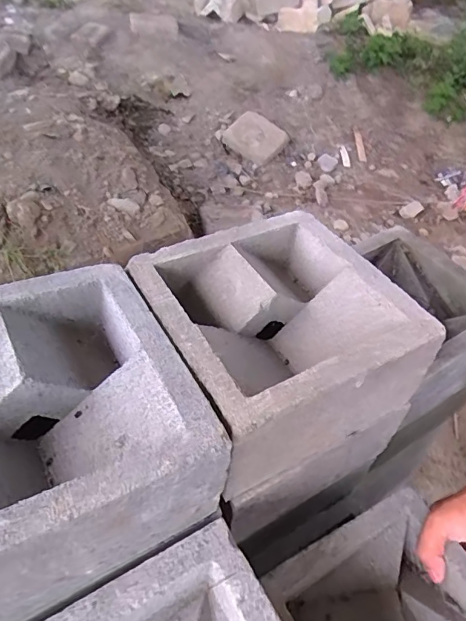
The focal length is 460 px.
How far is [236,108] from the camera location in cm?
190.2

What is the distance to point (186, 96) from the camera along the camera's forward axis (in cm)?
181.1

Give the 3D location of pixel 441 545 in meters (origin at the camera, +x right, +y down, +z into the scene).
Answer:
(0.193, 0.218, 0.428)

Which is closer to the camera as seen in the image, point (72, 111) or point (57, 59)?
point (72, 111)

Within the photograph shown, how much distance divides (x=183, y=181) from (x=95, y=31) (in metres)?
0.725

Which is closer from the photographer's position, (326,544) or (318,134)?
(326,544)

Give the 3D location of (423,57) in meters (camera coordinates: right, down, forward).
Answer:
(0.842, -1.117, 2.036)

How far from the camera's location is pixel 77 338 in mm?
381

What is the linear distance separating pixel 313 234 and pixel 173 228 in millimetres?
828

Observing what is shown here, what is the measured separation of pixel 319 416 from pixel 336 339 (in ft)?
0.264

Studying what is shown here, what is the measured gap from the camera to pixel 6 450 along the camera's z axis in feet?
1.011

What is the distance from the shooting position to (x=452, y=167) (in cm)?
183.4

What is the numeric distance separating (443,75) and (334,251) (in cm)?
192.8

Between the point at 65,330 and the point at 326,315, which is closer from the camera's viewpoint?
the point at 65,330

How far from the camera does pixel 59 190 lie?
1.088 metres

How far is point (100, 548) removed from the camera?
28.2cm

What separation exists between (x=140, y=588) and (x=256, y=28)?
2.387 m

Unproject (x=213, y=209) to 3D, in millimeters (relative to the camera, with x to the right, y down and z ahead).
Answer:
(-59, -314, 1437)

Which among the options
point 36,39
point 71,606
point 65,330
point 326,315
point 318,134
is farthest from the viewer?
point 318,134

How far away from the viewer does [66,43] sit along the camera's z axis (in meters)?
1.634

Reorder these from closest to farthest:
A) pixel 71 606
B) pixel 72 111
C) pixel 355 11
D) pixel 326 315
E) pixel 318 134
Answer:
pixel 71 606
pixel 326 315
pixel 72 111
pixel 318 134
pixel 355 11

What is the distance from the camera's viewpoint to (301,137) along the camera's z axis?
1906mm

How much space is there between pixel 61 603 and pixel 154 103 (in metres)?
1.710
